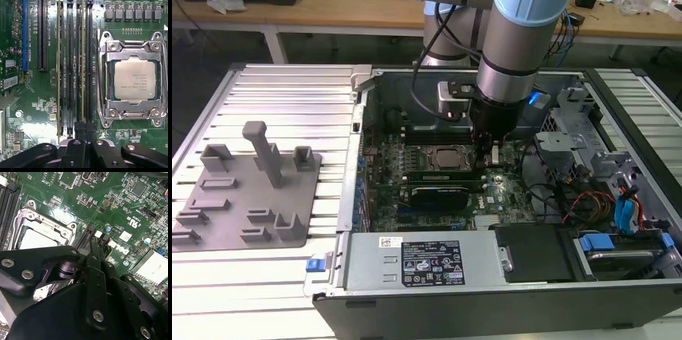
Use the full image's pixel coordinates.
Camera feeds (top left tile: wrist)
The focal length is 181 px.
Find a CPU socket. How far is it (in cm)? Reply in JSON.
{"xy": [134, 79], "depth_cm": 18.6}
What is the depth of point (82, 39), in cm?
19.0
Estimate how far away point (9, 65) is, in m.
0.141
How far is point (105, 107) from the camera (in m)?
0.189
